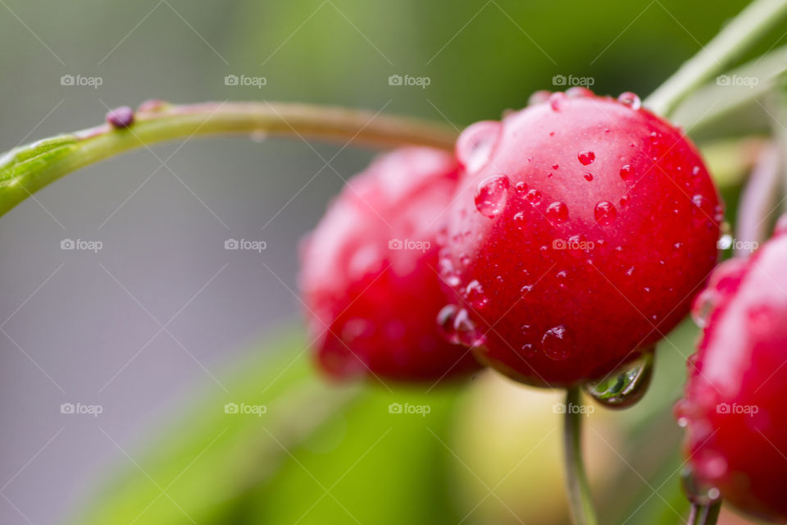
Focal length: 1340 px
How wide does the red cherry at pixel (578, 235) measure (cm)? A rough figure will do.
The breadth of the red cherry at pixel (578, 235) is about 2 centimetres.
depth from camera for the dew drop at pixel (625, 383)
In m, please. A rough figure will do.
Along the camera's viewing axis, the dew drop at pixel (625, 383) is 0.09 metres out.
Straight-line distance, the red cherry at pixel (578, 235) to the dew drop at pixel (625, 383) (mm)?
The distance of the red cherry at pixel (578, 235) from the dew drop at pixel (625, 383) is about 12 millimetres.
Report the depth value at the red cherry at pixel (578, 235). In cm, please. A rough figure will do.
From the lens, the red cherry at pixel (578, 235) is about 9 centimetres away.
